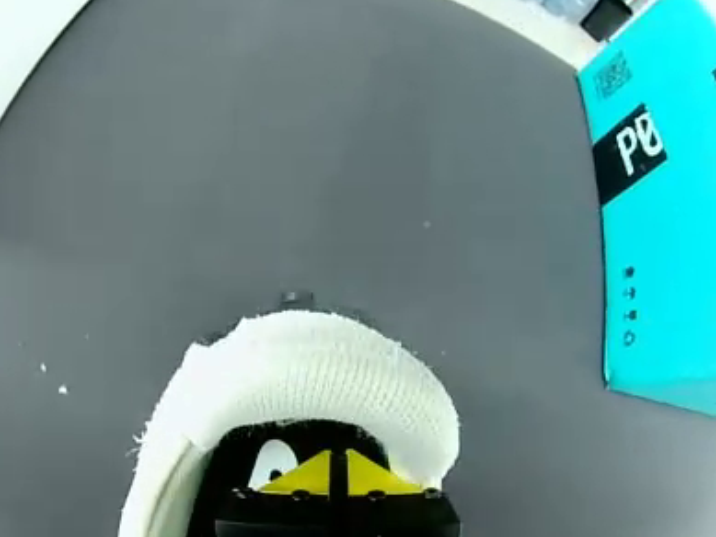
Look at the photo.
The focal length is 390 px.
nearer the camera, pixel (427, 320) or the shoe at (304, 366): The shoe at (304, 366)
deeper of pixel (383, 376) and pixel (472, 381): Pixel (472, 381)
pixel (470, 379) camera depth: 18.2 cm
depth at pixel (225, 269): 16.7 cm
